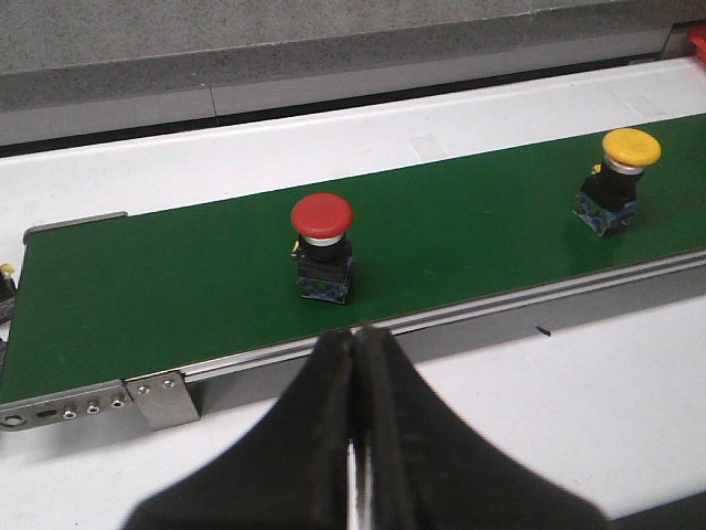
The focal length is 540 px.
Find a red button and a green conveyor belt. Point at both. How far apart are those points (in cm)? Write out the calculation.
Red button: at (322, 215), depth ≈ 33.2 cm
Green conveyor belt: at (126, 297), depth ≈ 38.3 cm
Offset across the image ≈ 15.1 cm
Depth offset = 38.3 - 33.2 = 5.1 cm
Straight-line distance = sqrt(offset across the image^2 + depth offset^2) = sqrt(15.1^2 + 5.1^2) = 15.9 cm
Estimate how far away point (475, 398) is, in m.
0.403
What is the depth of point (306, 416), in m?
0.081
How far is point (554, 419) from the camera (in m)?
0.391
